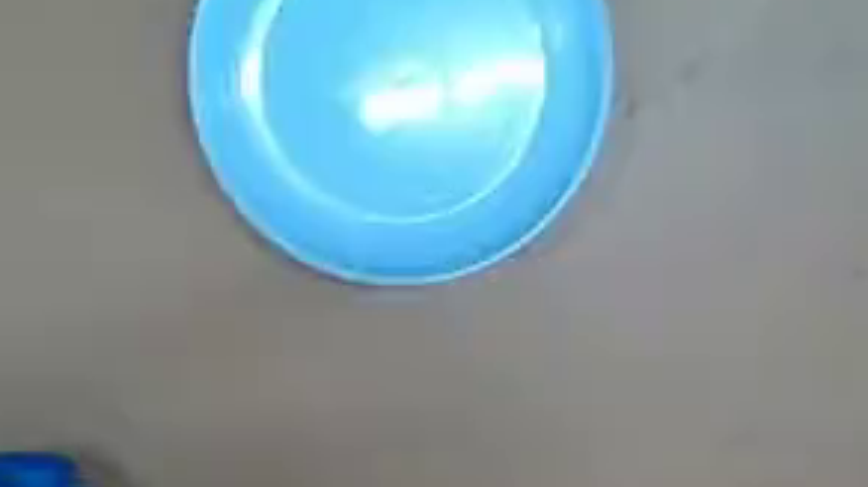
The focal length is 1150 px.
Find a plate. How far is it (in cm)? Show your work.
Pixel: (402, 75)
Edges: (188, 66), (610, 66)
Size in pixels = 610 - 188 = 422 px
Physical size: about 19.9 cm
Depth = focal length * physical size / size in pixels = 1150 * 19.9 / 422 = 54.2 cm
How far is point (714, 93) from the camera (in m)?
0.568
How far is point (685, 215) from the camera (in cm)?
57.9
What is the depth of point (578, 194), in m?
0.575
